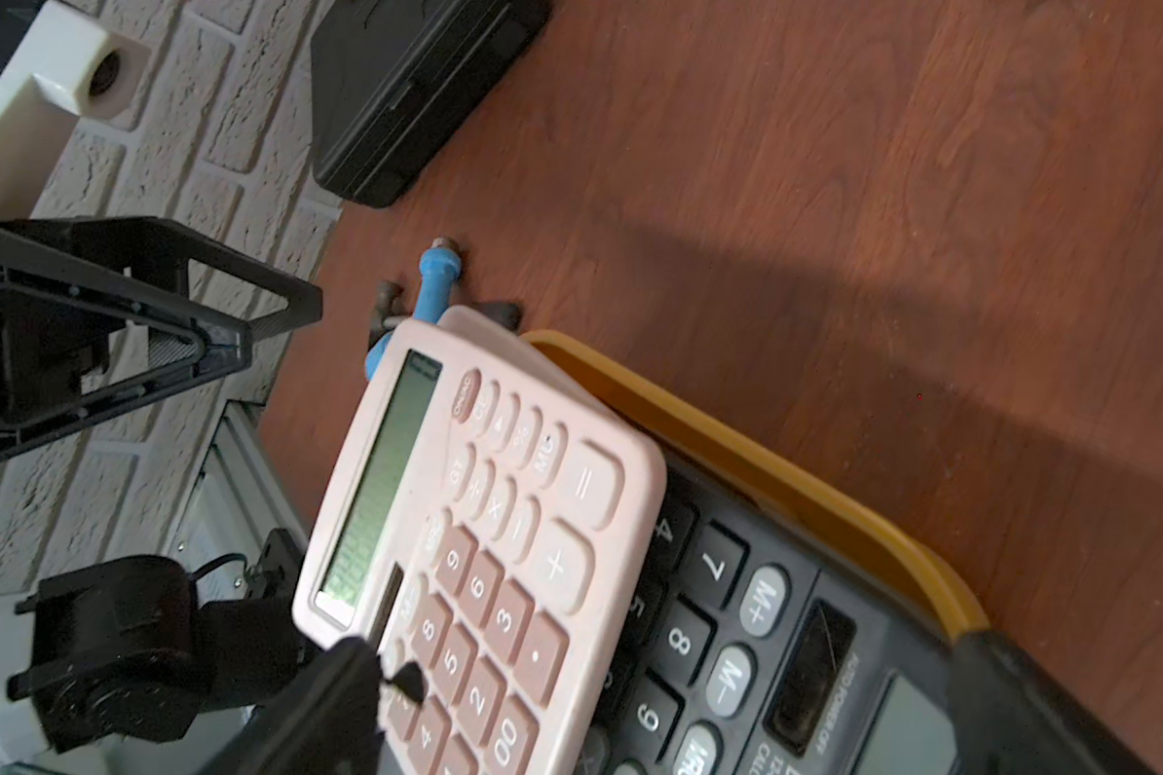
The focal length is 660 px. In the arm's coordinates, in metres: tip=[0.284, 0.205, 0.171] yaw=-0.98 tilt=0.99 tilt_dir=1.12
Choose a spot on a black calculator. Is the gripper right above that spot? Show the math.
Black calculator: pixel (766, 771)
Spot straight below the gripper: (881, 628)
Gap right in the image ≈ -0.031 m
Gap up in the image ≈ -0.031 m
Image right, in the arm's axes = (cos(yaw), sin(yaw)) = (cos(-0.98), sin(-0.98)) = (0.557, -0.830)
Image up, in the arm's axes = (-sin(yaw), cos(yaw)) = (0.830, 0.557)
Move = gap right × image right + gap up × image up = -0.031 × (0.557, -0.830) + (-0.031) × (0.830, 0.557) = (-0.043, 0.008) m
Goal = tip + move = (0.284, 0.205) + (-0.043, 0.008) = (0.241, 0.213) m
Length of the move = √((-0.043)² + 0.008²) = 0.044 m
Lined up (within 0.02 m)? 0.044 ≥ 0.02, so no
